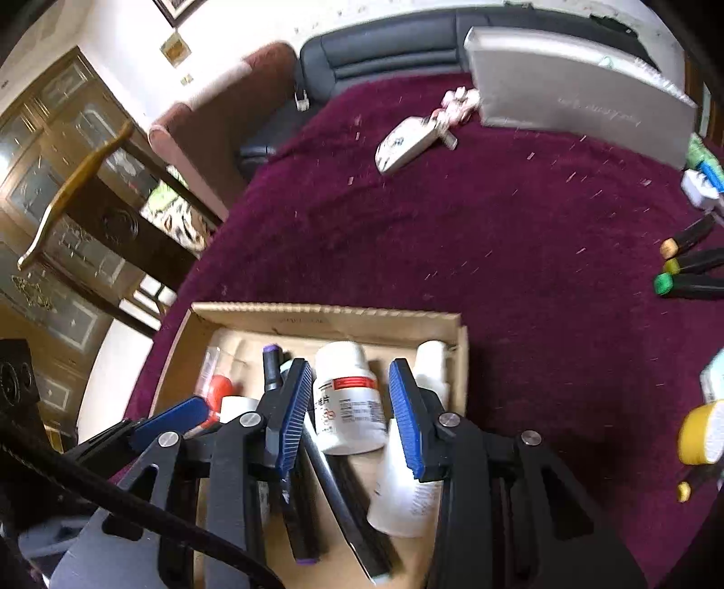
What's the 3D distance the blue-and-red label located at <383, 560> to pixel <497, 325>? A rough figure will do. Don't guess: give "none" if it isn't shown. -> none
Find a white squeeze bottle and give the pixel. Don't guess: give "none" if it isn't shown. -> <407, 498>
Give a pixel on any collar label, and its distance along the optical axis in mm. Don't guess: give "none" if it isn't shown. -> none
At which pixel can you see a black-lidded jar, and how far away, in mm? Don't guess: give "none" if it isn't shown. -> none
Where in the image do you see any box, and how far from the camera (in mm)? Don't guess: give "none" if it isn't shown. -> <316, 317>, 149 mm
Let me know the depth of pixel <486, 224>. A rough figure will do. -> 177 mm
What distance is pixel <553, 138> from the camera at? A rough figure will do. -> 191 mm
